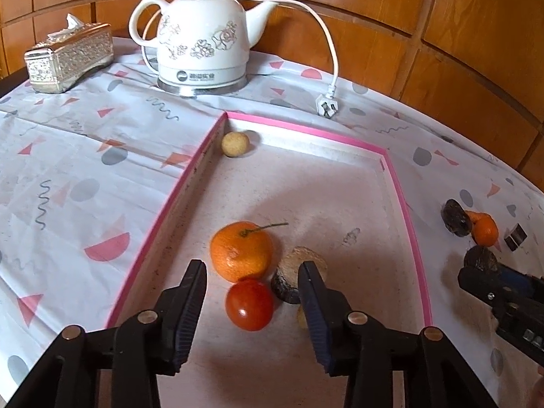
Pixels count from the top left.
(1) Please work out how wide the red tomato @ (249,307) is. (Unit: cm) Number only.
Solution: 2.7
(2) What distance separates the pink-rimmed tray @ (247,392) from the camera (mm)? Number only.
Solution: 119
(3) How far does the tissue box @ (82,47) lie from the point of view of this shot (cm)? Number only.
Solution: 36.4
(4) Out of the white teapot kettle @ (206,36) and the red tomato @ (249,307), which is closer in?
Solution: red tomato
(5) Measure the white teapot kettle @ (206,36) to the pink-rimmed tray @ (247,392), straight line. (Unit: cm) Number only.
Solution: 38.3
